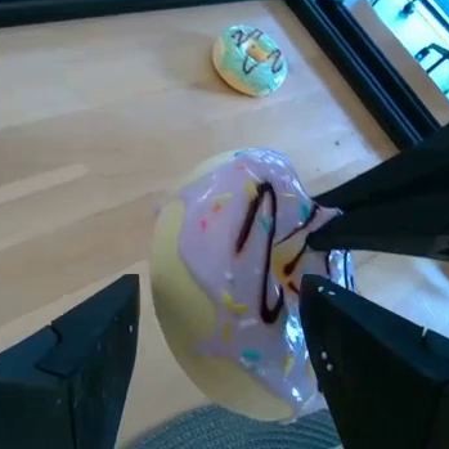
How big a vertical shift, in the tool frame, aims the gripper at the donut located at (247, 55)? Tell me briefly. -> About 0.070 m up.
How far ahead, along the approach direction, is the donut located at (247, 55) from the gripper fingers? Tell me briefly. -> Something like 0.367 m.
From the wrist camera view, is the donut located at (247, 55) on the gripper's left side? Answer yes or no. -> No.
